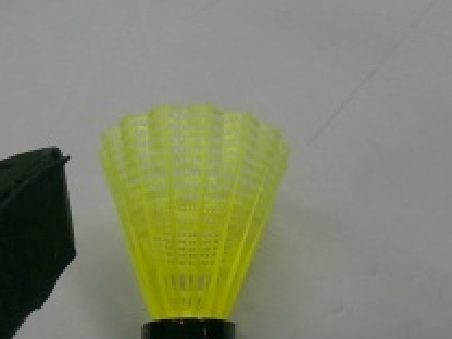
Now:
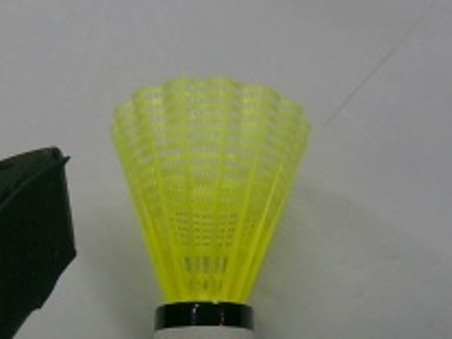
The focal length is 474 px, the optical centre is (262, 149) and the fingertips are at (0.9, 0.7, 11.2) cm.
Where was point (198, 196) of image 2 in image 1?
[182, 217]
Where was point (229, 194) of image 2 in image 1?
[211, 215]
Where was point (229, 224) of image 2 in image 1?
[212, 243]
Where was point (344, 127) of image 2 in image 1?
[326, 146]
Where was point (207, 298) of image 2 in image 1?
[191, 314]
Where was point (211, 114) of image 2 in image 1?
[194, 139]
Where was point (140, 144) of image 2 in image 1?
[126, 168]
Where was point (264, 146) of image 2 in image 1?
[244, 170]
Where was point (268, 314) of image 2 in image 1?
[250, 328]
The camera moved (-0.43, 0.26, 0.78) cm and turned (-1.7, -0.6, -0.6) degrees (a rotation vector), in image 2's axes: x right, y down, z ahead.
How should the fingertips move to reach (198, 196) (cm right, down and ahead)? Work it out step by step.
In image 1: (182, 217)
Lens distortion: small
Without the rotation = (182, 217) rotated by (1.7, 0.6, 0.6) degrees = (187, 202)
Disparity in x = 187 - 198 = -11 px
Pixels from centre = 187 - 262 = -75 px
Depth = (focal length · move right - pixels from centre · move ahead) / disparity = (474 · (-0.43) - (-75) · 0.78) / (-11) = (-203.82 - (-58.5)) / (-11) = -145.32 / (-11) = 13.2 cm
Right of the camera = (x - centre x) · depth / focal length = (198 - 262) · 13.2 / 474 = -1.8 cm
Down from the camera = (y - centre y) · depth / focal length = (196 - 149) · 13.2 / 474 = 1.3 cm
From the fingertips = (right, down, depth) - fingertips = (-1.8, 1.3, 13.2) - (0.9, 0.7, 11.2) = (-2.7, 0.6, 2.0) cm
If I closed now, would that point be between the fingertips? no
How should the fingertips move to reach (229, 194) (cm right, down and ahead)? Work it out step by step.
In image 1: (211, 215)
Lens distortion: small
Without the rotation = (211, 215) rotated by (1.7, 0.6, 0.6) degrees = (216, 200)
Disparity in x = 216 - 229 = -13 px
Pixels from centre = 216 - 262 = -46 px
Depth = (focal length · move right - pixels from centre · move ahead) / disparity = (474 · (-0.43) - (-46) · 0.78) / (-13) = (-203.82 - (-35.88)) / (-13) = -167.94 / (-13) = 12.9 cm
Right of the camera = (x - centre x) · depth / focal length = (229 - 262) · 12.9 / 474 = -0.9 cm
Down from the camera = (y - centre y) · depth / focal length = (194 - 149) · 12.9 / 474 = 1.2 cm
From the fingertips = (right, down, depth) - fingertips = (-0.9, 1.2, 12.9) - (0.9, 0.7, 11.2) = (-1.8, 0.5, 1.7) cm
If I closed now, would that point be between the fingertips? maybe
